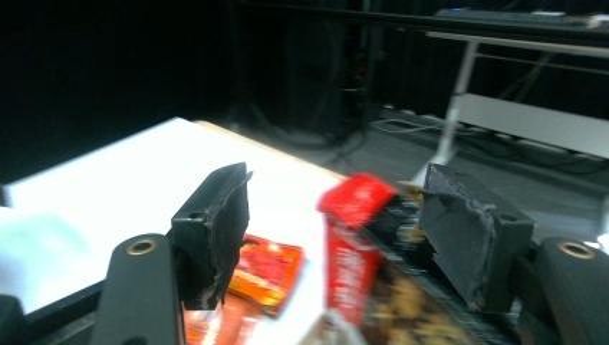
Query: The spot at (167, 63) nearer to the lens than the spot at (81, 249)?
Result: no
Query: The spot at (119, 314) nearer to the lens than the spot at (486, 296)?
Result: yes
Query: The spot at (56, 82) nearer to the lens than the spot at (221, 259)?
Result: no
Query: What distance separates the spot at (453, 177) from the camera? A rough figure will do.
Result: 9 centimeters
